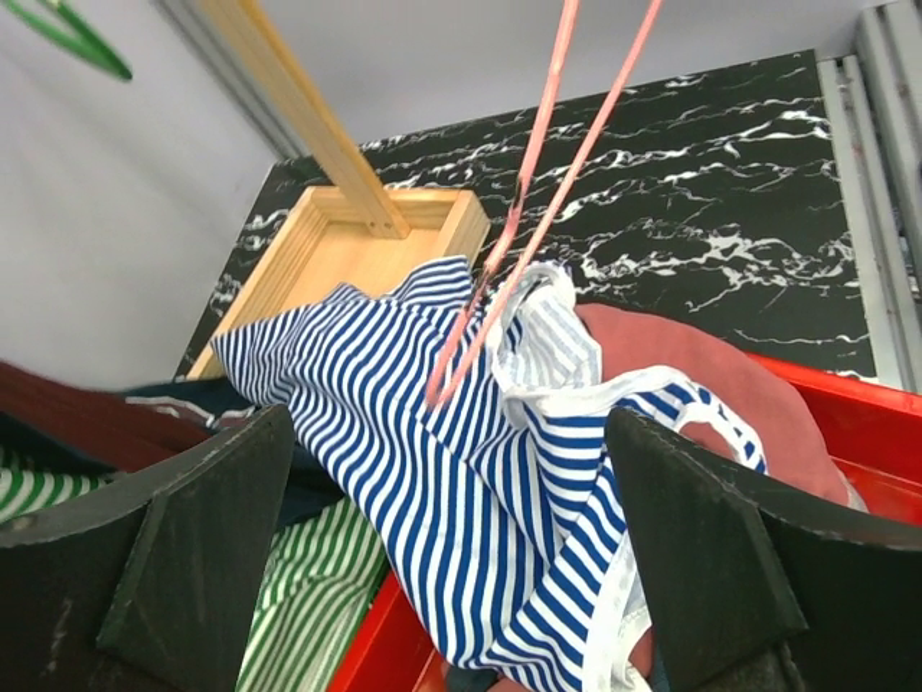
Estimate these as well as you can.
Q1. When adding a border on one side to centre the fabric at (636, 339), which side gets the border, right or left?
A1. right

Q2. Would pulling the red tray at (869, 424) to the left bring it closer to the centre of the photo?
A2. yes

